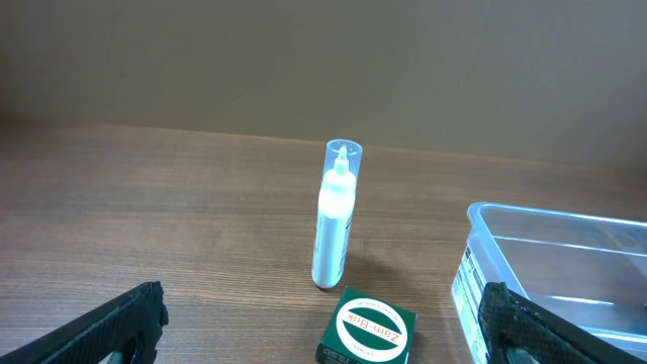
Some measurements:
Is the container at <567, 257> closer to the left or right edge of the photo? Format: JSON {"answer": "right"}
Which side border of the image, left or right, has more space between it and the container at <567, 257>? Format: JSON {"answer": "left"}
